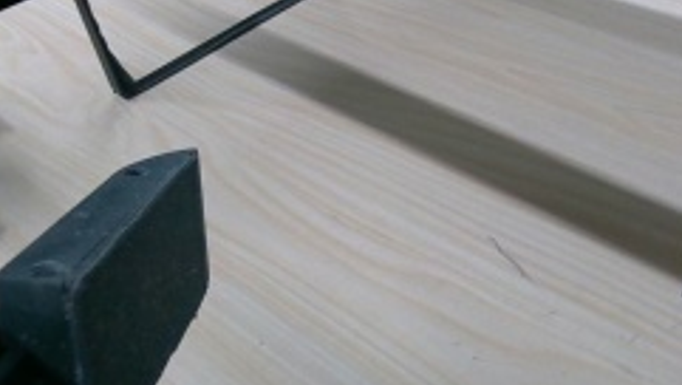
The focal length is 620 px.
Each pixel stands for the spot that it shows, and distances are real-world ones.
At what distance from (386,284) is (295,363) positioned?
0.053m

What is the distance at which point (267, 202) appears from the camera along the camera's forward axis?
12.82 inches

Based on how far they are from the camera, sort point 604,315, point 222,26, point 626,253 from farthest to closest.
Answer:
point 222,26 → point 626,253 → point 604,315

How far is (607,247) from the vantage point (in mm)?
281

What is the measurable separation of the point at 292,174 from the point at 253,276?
68mm

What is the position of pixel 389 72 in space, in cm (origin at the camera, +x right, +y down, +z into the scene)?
(3.2, -7.9, 39.8)

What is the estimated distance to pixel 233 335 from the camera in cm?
27.2

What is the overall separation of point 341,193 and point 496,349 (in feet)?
0.376

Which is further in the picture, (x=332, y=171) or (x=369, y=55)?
(x=369, y=55)

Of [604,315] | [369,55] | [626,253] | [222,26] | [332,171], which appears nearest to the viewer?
[604,315]

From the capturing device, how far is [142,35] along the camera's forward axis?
0.462 metres

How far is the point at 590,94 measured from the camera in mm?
361

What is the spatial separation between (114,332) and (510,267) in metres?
0.232

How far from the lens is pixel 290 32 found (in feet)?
1.458

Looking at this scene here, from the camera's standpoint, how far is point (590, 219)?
0.293 metres

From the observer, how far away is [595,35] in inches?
15.99

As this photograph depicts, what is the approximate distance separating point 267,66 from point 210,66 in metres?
0.039

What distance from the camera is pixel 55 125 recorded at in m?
0.393

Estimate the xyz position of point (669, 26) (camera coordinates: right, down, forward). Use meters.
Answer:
(0.230, -0.116, 0.405)

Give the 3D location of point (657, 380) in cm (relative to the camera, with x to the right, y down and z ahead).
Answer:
(12.3, 7.3, 23.5)

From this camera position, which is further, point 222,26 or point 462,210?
point 222,26

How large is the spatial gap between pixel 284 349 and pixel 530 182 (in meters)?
0.149

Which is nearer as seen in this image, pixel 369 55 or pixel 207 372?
pixel 207 372
